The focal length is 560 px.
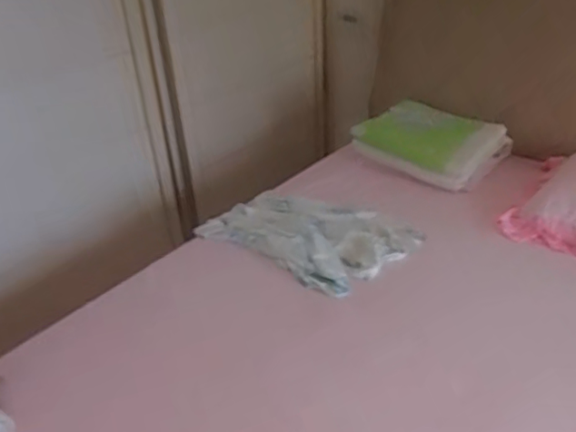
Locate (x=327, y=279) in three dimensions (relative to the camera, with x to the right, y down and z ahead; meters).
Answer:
(0.096, 0.156, 1.371)

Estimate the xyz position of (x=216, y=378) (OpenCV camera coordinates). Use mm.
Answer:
(-204, 463, 1608)

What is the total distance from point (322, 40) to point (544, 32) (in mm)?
1016

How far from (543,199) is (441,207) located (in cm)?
27.6

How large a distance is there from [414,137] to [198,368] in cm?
97.2

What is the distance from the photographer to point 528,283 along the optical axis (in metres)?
1.43

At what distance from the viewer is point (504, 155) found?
6.046 ft

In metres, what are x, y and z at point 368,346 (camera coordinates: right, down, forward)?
(0.209, 0.339, 1.464)

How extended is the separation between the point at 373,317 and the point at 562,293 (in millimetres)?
480

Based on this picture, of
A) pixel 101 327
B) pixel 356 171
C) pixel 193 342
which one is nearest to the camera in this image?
pixel 101 327

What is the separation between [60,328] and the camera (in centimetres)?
136.7

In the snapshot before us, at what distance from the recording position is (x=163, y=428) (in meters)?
1.53

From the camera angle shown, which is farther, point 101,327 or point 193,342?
point 193,342

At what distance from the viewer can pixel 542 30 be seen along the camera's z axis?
5.712 feet

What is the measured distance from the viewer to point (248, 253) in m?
1.54

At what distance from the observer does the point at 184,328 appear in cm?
157.2

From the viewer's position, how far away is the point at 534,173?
5.528 ft

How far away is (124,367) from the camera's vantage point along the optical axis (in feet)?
5.04

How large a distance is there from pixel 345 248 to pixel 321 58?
4.283ft

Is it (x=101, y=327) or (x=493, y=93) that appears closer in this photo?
(x=101, y=327)

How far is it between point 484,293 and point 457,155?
449 millimetres

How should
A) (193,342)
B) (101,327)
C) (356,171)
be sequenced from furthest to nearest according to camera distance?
(356,171), (193,342), (101,327)

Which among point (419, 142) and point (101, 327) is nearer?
point (101, 327)
